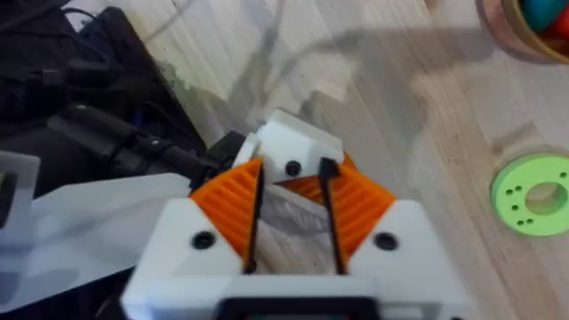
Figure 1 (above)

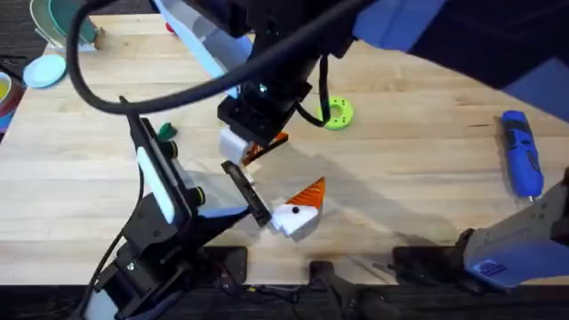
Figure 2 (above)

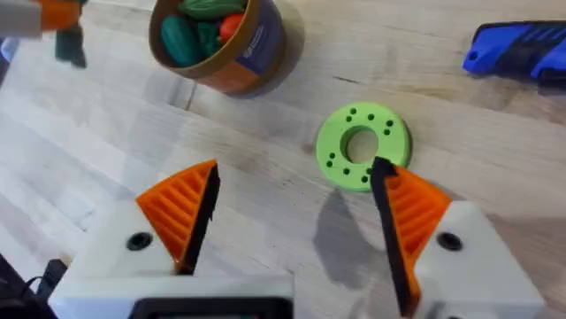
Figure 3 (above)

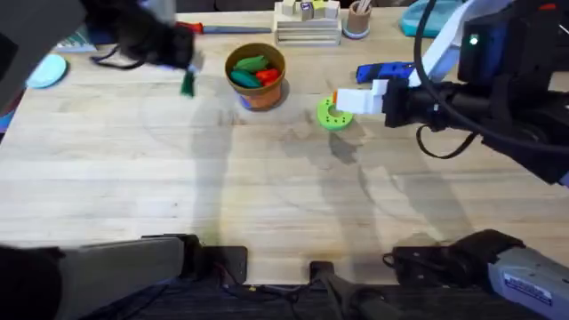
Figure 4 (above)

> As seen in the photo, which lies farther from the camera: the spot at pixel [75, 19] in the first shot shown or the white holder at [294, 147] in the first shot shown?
The spot at pixel [75, 19] in the first shot shown.
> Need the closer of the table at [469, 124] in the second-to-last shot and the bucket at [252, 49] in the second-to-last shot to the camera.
The table.
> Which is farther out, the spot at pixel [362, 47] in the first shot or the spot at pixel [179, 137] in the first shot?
The spot at pixel [179, 137] in the first shot.
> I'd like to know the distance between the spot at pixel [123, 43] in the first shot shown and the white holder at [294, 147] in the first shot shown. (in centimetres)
30 cm.
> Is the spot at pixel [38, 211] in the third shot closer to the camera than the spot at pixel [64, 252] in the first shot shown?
No.
